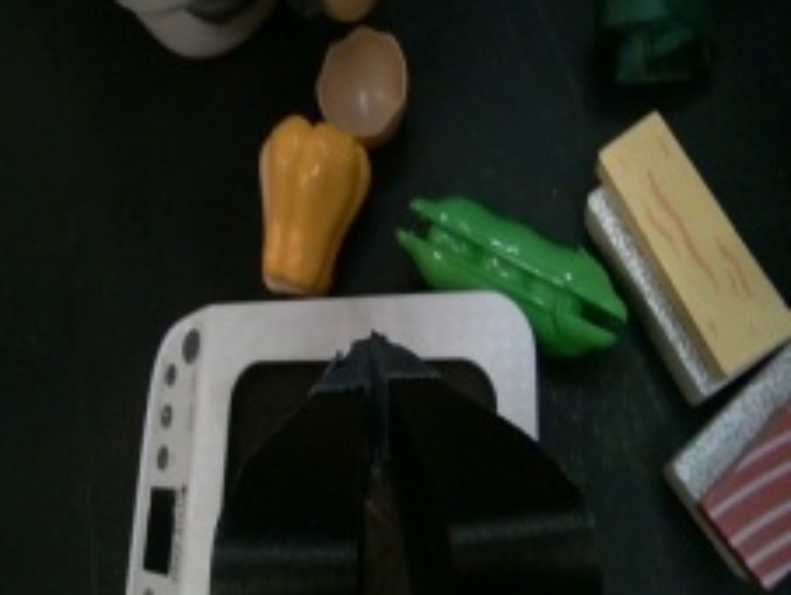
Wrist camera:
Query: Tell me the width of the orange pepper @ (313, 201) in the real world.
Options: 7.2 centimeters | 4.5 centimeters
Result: 4.5 centimeters
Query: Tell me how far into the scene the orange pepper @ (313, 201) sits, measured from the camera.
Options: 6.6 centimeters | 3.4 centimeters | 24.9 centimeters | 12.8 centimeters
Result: 24.9 centimeters
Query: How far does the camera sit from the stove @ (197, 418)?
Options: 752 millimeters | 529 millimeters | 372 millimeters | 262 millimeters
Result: 262 millimeters
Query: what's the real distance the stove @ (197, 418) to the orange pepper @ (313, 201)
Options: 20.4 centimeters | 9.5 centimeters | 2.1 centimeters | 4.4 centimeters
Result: 9.5 centimeters
